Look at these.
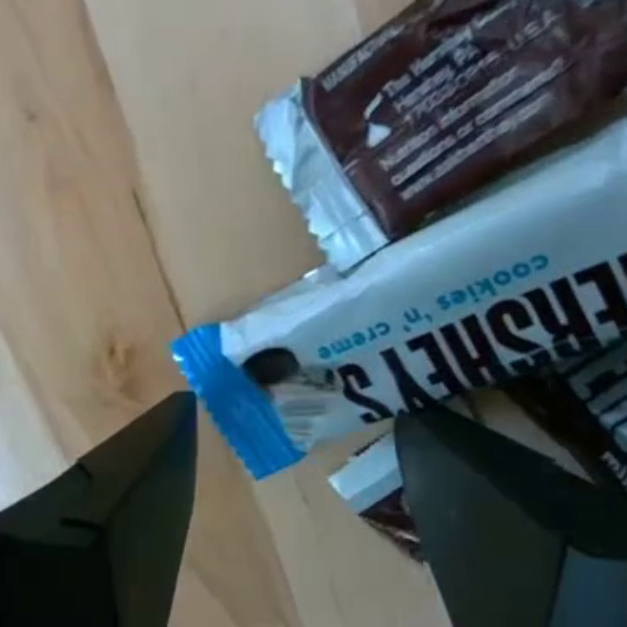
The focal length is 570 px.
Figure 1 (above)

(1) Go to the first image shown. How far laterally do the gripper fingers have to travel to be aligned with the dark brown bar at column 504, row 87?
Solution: Right: 27 millimetres
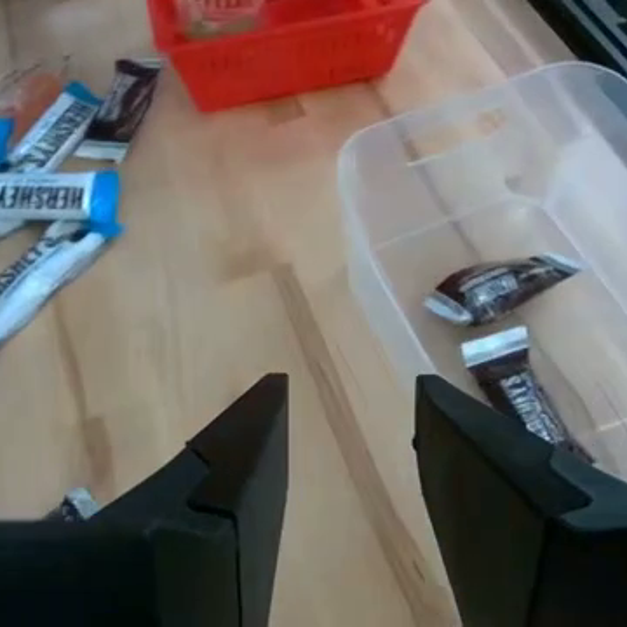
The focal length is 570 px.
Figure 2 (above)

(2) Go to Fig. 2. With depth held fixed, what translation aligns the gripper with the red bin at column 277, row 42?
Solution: Left: 30 millimetres; up: 84 millimetres
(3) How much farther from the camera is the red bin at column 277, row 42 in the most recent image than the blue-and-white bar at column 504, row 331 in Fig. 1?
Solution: 223 millimetres
